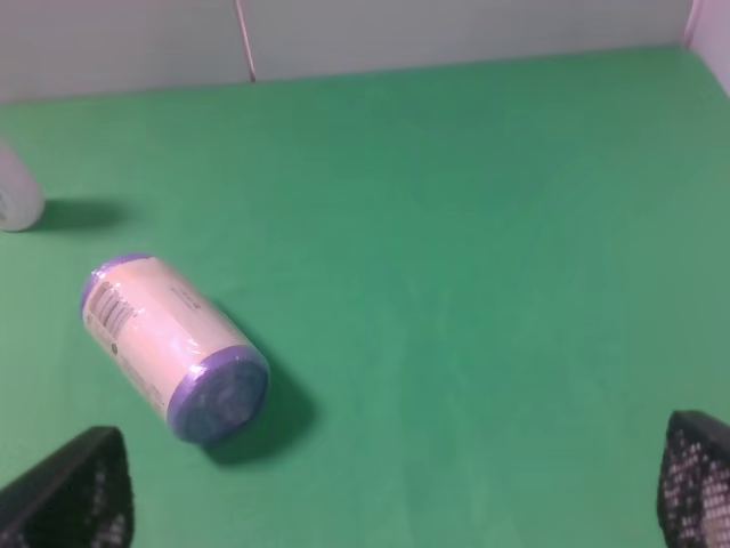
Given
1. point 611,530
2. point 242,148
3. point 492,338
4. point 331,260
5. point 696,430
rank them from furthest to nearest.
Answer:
1. point 242,148
2. point 331,260
3. point 492,338
4. point 611,530
5. point 696,430

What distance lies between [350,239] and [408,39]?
23.1 centimetres

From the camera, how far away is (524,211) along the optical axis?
1.718ft

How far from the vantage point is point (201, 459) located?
1.306ft

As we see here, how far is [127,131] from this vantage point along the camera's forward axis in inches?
24.14

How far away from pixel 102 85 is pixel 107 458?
0.618m

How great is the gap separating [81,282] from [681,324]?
1.334 ft

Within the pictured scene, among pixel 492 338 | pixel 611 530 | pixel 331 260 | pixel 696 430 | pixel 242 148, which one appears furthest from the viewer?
pixel 242 148

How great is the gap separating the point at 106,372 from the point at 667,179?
0.429 metres

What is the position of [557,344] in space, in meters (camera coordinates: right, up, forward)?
(0.119, -0.043, 0.440)

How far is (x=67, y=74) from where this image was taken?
638 millimetres

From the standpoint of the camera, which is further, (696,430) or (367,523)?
(367,523)

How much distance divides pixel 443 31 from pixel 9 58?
386 mm

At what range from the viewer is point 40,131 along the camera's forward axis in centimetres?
61.9

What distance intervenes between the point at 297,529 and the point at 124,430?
0.405ft

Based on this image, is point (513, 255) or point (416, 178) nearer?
point (513, 255)

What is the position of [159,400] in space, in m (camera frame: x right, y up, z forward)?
(-0.111, -0.067, 0.373)

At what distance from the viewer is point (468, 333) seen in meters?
0.448

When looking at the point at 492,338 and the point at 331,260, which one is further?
the point at 331,260

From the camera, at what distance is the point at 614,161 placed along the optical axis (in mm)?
558

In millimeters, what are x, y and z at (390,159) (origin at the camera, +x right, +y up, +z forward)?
(19, 96, 573)

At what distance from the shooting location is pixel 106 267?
0.421 meters

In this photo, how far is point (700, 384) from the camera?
41.4 cm
